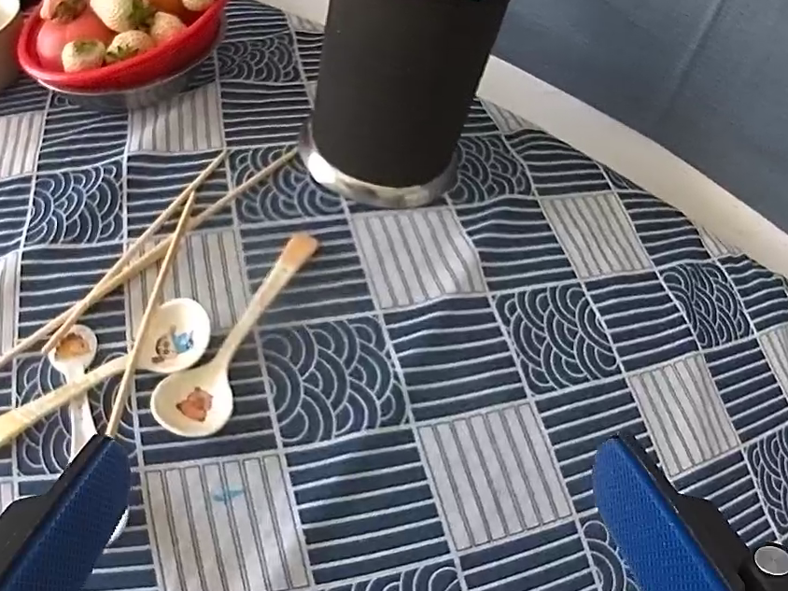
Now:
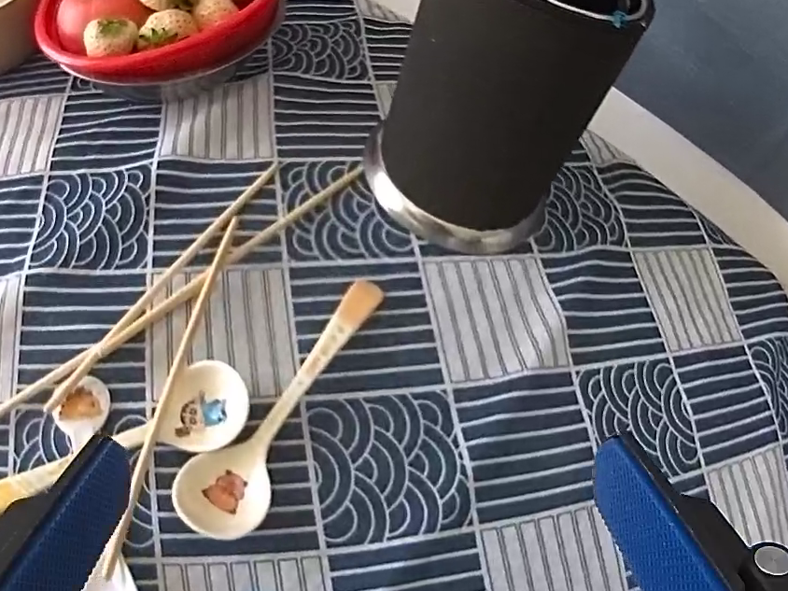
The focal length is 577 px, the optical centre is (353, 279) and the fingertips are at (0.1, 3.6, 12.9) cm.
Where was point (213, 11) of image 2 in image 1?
[166, 30]
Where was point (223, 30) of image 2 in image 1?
[175, 44]
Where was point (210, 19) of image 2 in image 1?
[164, 36]
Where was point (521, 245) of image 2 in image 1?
[437, 199]
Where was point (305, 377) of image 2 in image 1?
[256, 309]
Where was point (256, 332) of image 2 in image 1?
[215, 281]
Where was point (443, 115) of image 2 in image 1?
[354, 95]
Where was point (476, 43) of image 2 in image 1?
[373, 32]
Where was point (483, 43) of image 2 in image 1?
[378, 31]
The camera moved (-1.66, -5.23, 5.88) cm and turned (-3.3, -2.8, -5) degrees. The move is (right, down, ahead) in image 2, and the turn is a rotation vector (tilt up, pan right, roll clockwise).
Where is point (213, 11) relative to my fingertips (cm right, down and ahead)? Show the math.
In image 1: (166, 30)
Lens distortion: too large to triangulate
Depth ≈ 30.0 cm
Right of the camera ≈ -8.1 cm
Down from the camera ≈ -15.5 cm
From the fingertips = (right, down, depth) − fingertips = (-8.1, -15.5, 30.0) − (0.1, 3.6, 12.9) = (-8.2, -19.1, 17.1) cm
If I closed now, would that point be between the fingertips? no
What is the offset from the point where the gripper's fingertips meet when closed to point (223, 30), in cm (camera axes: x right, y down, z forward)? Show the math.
In image 1: (175, 44)
Lens distortion: too large to triangulate
Depth ≈ 29.3 cm
Right of the camera ≈ -7.2 cm
Down from the camera ≈ -13.9 cm
From the fingertips = (right, down, depth) − fingertips = (-7.2, -13.9, 29.3) − (0.1, 3.6, 12.9) = (-7.3, -17.5, 16.4) cm
If I closed now, would that point be between the fingertips? no
